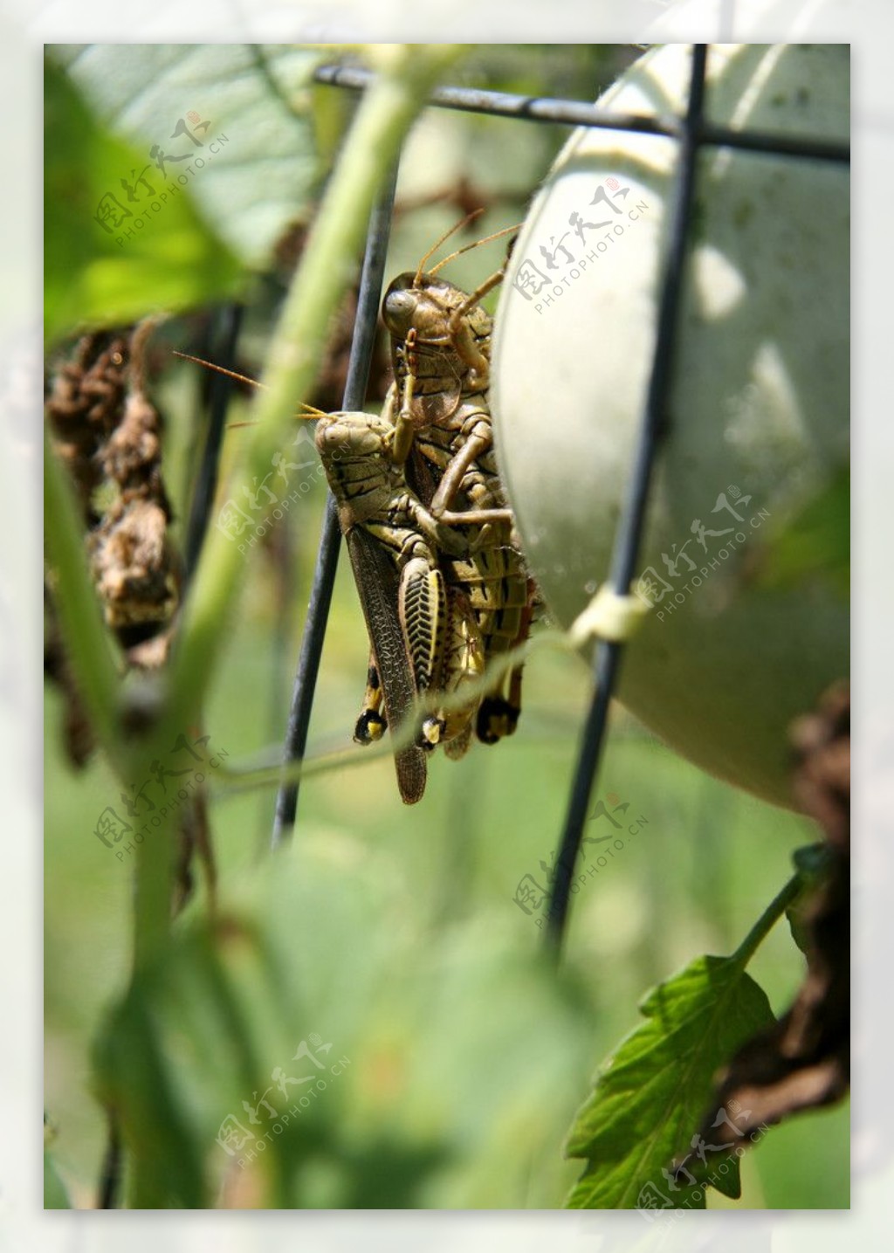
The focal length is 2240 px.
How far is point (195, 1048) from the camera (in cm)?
14.5
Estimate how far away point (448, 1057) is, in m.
0.143
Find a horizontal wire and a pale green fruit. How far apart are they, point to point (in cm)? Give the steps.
Horizontal wire: at (596, 118), depth ~ 16.9 cm
Pale green fruit: at (718, 396), depth ~ 16.3 cm
Difference in the image plane ~ 2.3 cm
Depth difference = 16.9 - 16.3 = 0.6 cm
Straight-line distance = sqrt(difference in the image plane**2 + depth difference**2) = sqrt(2.3**2 + 0.6**2) = 2.4 cm
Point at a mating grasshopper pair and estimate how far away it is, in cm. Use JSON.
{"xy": [429, 530], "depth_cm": 21.7}
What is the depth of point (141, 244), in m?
0.154
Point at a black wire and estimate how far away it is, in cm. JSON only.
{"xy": [632, 507], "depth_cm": 15.9}
